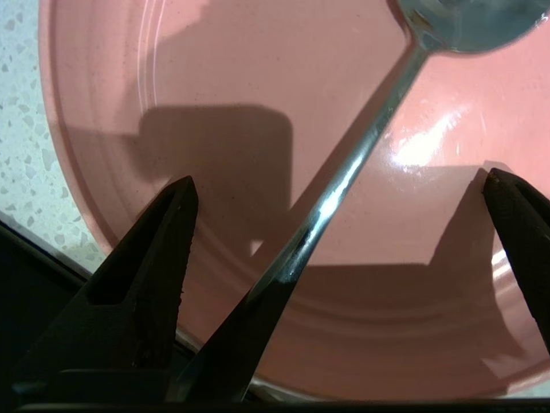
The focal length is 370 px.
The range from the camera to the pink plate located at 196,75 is 12.4 centimeters.
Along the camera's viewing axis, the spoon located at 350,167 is 11.7 centimeters out.
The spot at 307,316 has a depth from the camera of 12.7 centimeters.
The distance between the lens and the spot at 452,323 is 12.3 centimeters.
